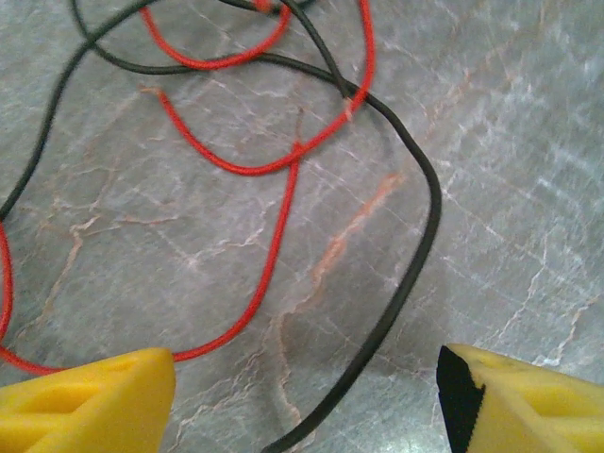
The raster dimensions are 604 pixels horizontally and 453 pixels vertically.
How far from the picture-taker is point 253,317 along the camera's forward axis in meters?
0.144

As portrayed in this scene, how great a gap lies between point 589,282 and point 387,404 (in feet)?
0.279

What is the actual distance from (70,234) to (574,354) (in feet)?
0.659

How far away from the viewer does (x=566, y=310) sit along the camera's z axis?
5.19 inches

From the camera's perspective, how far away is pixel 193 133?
0.156m

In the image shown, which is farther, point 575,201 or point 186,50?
point 186,50

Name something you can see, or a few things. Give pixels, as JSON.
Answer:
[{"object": "red strand", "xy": [269, 274]}]

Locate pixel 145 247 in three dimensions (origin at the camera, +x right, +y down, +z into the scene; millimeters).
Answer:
(-62, 8, 152)

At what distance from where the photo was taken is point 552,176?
0.452 ft

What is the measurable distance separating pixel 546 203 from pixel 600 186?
2.0 cm

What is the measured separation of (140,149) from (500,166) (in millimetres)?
146

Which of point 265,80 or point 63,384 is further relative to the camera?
point 265,80

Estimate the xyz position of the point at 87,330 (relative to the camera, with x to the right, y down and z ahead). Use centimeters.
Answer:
(-8.6, 4.2, 15.1)

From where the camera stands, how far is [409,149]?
0.473 ft

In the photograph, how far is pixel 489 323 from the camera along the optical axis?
0.441 ft

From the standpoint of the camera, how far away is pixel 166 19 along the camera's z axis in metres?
0.163

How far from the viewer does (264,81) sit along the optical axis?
15.5 centimetres
